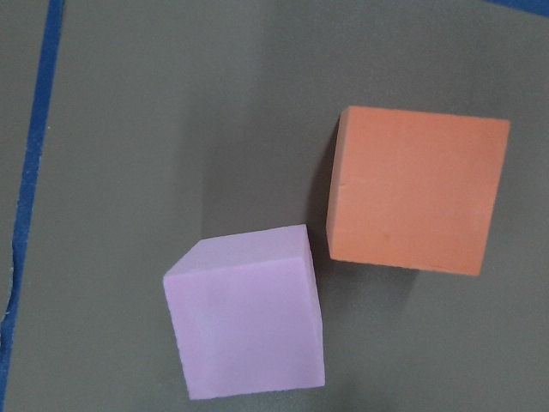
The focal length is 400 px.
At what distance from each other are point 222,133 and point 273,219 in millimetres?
56

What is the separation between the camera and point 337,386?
0.241 m

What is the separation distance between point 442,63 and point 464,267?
0.351ft

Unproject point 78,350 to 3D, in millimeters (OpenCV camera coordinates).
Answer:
(-125, 93, 252)

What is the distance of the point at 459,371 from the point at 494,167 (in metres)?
0.141

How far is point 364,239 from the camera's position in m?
0.160

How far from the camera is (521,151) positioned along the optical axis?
0.677 feet

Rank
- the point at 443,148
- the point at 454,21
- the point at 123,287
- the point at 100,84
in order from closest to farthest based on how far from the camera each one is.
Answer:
the point at 443,148
the point at 454,21
the point at 100,84
the point at 123,287

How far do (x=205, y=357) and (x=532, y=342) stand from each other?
0.605 feet

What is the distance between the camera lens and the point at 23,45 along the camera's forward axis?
0.220m

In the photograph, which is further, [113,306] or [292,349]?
[113,306]

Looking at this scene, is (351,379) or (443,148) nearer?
(443,148)

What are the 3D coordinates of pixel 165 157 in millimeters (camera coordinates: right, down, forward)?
(-62, -27, 224)

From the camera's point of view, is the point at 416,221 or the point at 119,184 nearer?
the point at 416,221

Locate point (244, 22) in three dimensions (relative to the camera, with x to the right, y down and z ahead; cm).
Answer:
(-1.6, -9.5, 20.7)

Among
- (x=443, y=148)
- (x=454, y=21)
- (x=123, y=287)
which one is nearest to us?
(x=443, y=148)

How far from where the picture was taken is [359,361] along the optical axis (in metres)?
0.237

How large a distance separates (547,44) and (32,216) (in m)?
0.299

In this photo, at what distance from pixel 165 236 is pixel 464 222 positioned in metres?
0.159

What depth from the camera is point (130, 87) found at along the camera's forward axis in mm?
219

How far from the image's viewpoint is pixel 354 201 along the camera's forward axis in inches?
6.24

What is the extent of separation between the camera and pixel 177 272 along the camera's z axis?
6.86 inches

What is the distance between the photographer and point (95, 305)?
246 mm
